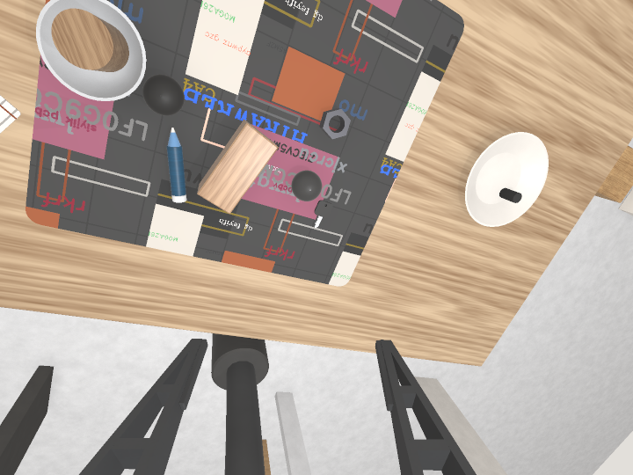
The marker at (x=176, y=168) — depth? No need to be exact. 38 centimeters
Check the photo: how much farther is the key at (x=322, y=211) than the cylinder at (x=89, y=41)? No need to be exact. 19 centimeters
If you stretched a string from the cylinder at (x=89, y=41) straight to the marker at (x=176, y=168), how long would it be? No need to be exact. 14 centimeters
